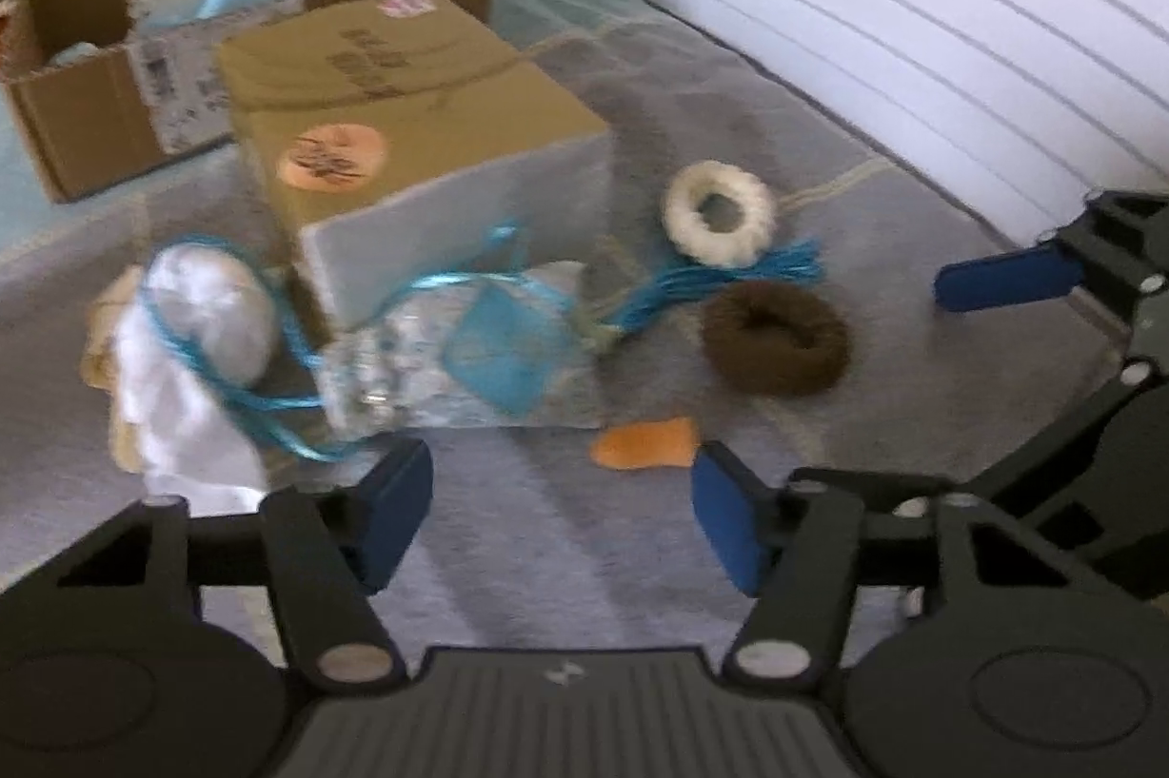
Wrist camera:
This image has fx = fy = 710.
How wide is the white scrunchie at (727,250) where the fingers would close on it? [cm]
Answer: 4.1 cm.
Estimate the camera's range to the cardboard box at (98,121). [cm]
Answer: 24.3 cm.
